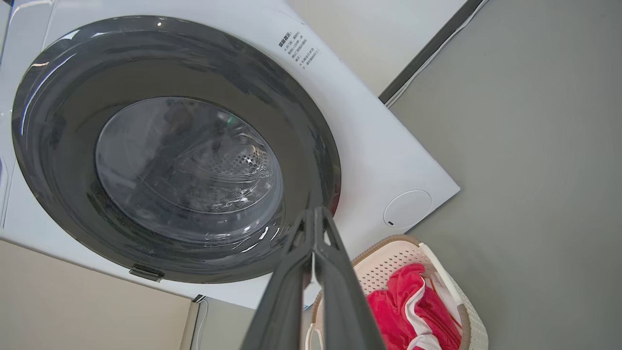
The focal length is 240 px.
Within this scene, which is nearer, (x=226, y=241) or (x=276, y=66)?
(x=276, y=66)

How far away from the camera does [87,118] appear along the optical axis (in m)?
0.315

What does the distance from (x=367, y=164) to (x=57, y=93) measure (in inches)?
17.59

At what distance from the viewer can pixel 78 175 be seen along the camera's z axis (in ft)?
1.189

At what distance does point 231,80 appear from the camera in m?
0.295

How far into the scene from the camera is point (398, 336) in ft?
1.393

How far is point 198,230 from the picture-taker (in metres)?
0.502

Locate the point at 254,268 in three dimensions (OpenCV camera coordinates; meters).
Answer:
(-0.120, 0.207, 0.525)

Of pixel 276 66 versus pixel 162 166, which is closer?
pixel 276 66

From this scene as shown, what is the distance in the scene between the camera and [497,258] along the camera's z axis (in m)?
0.425

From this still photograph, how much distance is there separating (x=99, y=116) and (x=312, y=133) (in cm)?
29.2

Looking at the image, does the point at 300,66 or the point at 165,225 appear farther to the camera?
the point at 165,225

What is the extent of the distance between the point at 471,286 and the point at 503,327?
7.8cm

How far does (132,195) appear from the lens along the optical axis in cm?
43.1

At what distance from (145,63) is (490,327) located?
634 mm

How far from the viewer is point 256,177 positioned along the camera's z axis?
0.463m

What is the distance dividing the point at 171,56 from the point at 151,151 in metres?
0.193

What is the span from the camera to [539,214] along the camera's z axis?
40.7 centimetres

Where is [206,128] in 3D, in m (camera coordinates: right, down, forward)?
(-0.172, -0.077, 0.397)

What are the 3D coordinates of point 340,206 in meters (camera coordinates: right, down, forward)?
(0.061, 0.064, 0.470)

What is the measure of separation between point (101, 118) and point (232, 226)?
292 millimetres
